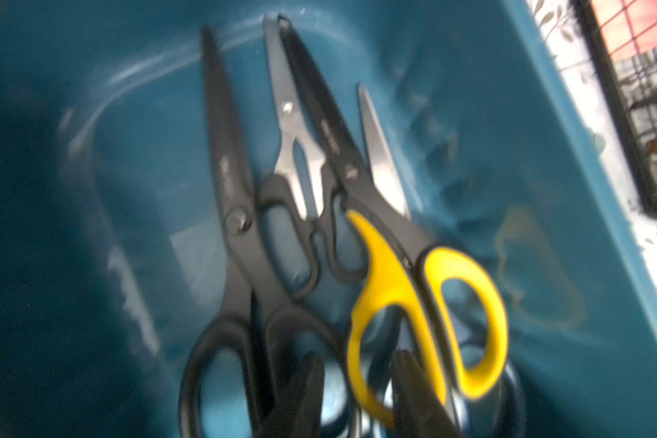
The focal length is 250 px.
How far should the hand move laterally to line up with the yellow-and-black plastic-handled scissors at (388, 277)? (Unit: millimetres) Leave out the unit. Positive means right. +12
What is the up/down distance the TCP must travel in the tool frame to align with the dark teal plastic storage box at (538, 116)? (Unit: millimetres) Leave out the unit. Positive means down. -82
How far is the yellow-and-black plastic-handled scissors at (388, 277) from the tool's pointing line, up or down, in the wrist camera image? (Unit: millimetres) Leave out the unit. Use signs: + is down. -34
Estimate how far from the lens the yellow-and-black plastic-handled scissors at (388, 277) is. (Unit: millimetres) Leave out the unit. 86
